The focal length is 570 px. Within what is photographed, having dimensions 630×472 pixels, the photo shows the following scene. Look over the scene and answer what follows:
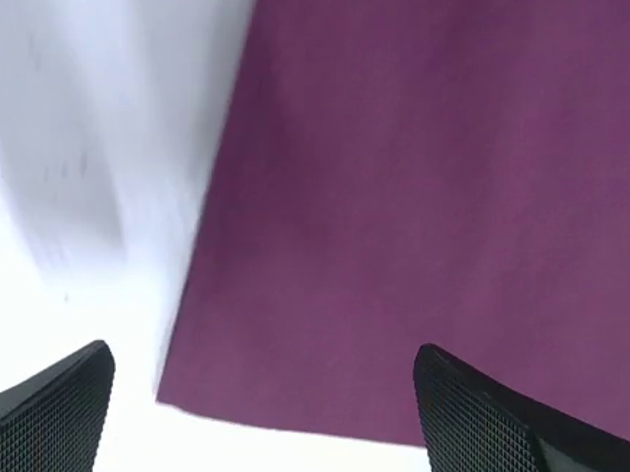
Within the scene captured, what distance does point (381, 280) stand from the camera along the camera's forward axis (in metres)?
0.190

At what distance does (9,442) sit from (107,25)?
0.100 m

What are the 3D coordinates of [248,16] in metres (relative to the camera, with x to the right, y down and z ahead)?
(-0.017, -0.054, 0.141)

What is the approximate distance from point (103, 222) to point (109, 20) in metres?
0.057

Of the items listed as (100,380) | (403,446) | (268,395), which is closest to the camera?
(100,380)

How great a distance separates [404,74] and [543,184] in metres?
0.059

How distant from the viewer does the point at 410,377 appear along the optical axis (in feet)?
0.710

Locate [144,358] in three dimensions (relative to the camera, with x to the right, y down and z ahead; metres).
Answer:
(-0.061, 0.043, 0.194)

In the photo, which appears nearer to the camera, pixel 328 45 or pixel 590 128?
pixel 328 45

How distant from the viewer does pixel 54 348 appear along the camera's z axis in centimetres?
18.6

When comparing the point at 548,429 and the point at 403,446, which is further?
the point at 403,446

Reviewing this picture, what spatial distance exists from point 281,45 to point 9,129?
2.97 inches

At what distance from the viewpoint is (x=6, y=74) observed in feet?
0.455

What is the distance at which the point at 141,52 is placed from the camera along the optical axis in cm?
14.2

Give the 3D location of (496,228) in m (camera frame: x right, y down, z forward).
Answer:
(0.057, -0.002, 0.185)

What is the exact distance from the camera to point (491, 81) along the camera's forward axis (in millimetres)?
159

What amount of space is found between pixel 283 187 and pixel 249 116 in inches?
0.92

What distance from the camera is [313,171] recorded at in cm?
16.6

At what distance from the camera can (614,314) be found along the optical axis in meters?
0.214

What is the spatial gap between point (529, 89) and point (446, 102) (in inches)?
0.90

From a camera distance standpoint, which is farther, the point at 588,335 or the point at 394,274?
the point at 588,335

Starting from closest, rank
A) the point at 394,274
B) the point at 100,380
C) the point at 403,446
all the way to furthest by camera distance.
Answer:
the point at 100,380, the point at 394,274, the point at 403,446

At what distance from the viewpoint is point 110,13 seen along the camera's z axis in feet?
0.445
